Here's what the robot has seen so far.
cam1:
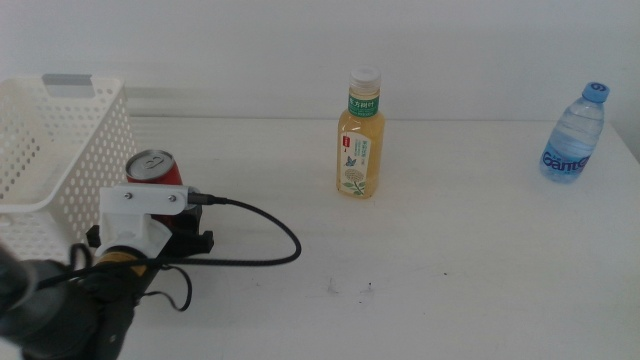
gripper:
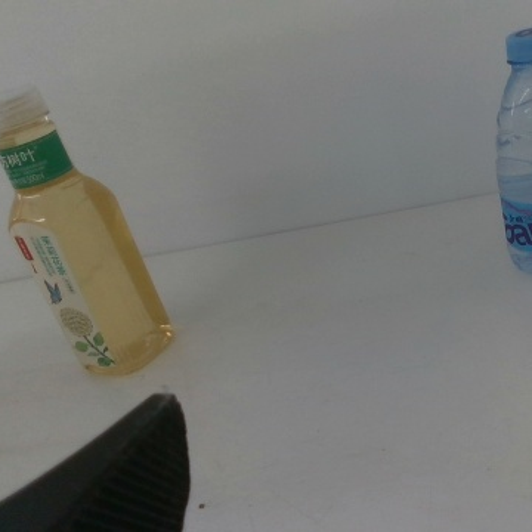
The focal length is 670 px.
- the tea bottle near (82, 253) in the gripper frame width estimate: 0.07 meters.
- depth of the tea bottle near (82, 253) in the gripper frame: 0.44 meters.
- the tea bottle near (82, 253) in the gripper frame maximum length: 0.20 meters.
